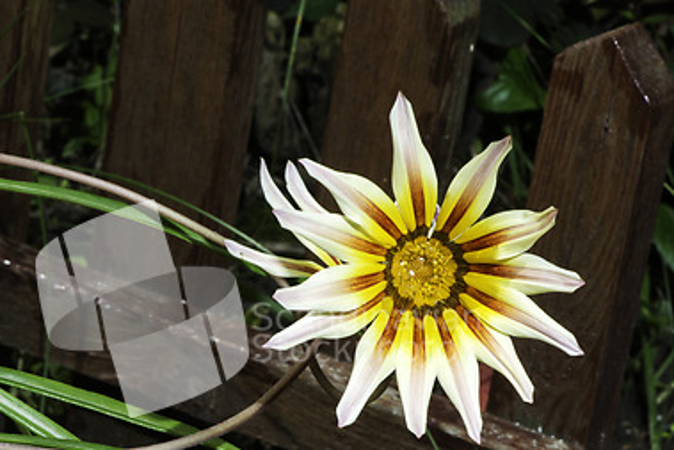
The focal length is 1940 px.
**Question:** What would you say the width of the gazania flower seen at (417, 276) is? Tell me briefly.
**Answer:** Probably around 3.2 inches.

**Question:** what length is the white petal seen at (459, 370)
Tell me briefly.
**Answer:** Looks like 1.2 inches.

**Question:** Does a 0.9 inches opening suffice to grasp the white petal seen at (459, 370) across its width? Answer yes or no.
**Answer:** Yes.

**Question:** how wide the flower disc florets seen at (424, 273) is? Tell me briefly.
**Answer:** Around 0.7 inches across.

